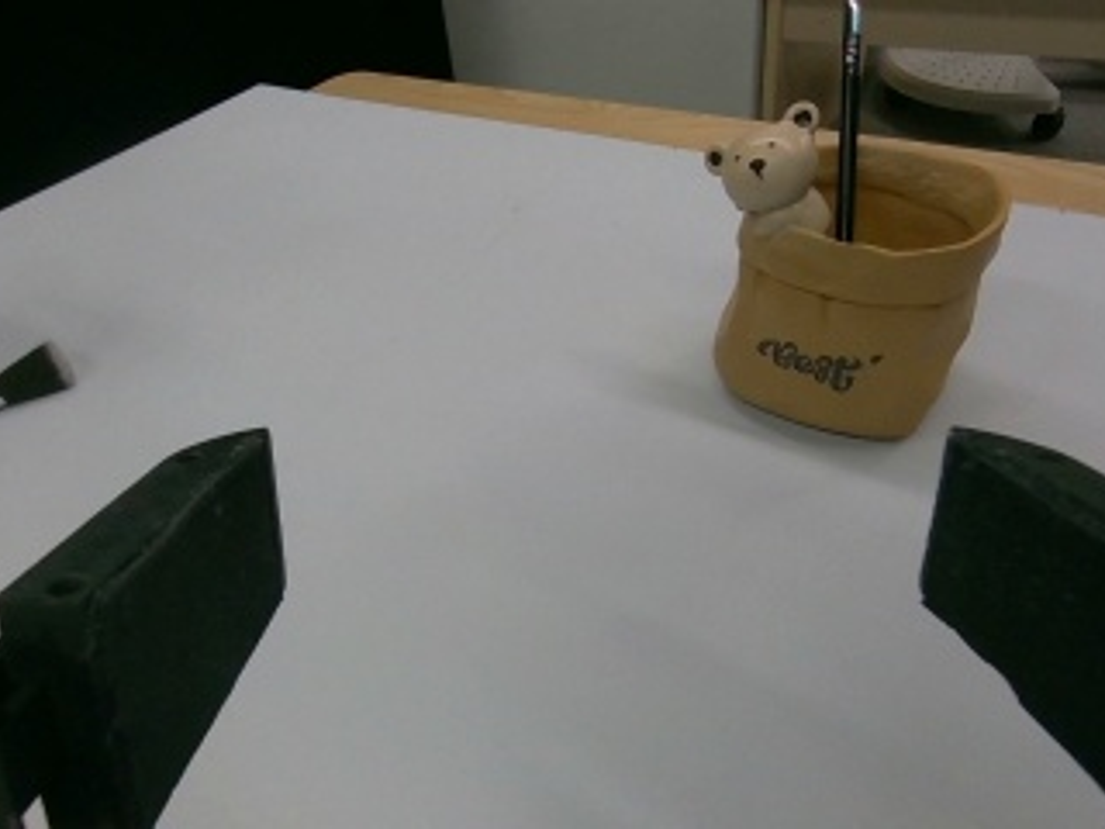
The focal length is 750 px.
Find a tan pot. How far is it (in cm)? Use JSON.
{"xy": [847, 316], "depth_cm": 22.7}
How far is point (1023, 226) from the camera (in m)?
0.34
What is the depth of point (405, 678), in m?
0.22
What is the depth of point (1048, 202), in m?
0.39
